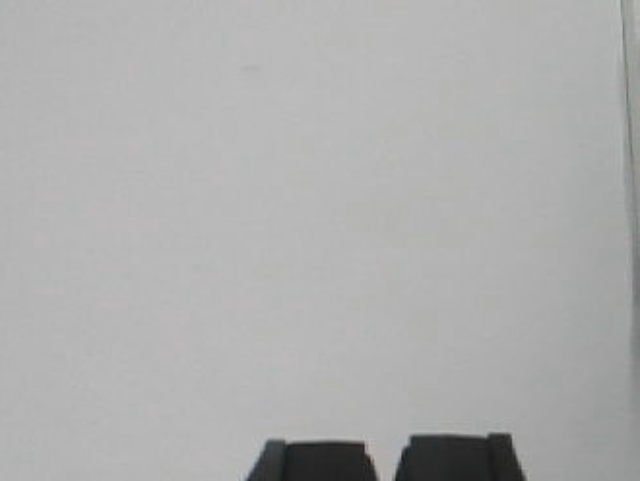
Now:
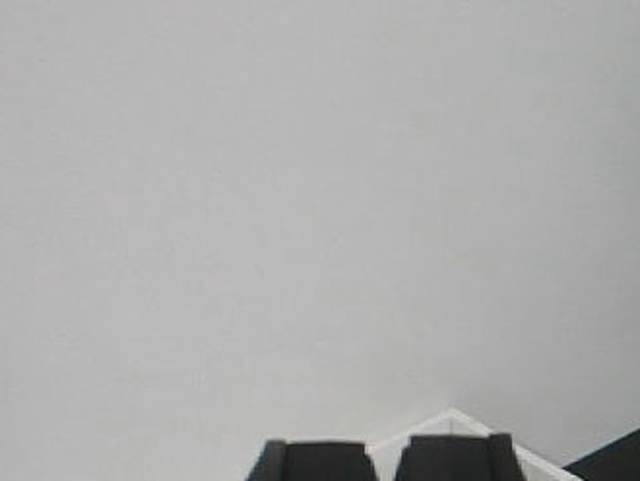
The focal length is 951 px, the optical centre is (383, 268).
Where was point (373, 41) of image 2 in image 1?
[355, 154]
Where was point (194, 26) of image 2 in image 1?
[186, 134]
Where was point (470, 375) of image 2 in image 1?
hidden
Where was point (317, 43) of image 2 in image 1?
[301, 154]
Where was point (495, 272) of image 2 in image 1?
[462, 378]
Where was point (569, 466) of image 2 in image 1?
out of view
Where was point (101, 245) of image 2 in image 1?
[80, 341]
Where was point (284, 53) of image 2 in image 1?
[269, 162]
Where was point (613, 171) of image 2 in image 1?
[579, 284]
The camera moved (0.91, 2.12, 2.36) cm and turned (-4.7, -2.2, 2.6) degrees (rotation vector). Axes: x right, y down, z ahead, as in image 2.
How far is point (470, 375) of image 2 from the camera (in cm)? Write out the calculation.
Match in image 1: hidden, so can't triangulate
Estimated depth ≈ 87.5 cm
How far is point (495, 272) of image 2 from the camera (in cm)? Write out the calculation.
Match in image 1: (462, 378)
Lens distortion: small
With the camera's turn undone = (462, 378) rotated by (4.7, 2.2, -2.6) degrees = (501, 295)
Disparity in y = 295 - 272 = 23 px
Pixels from centre = 295 - 268 = 27 px
Depth = (focal length · move down - pixels from centre · move ahead) / disparity = (951 · 2.12 - 27 · 2.36) / 23 = (2016.12 - 63.72) / 23 = 1952.4 / 23 = 84.9 cm
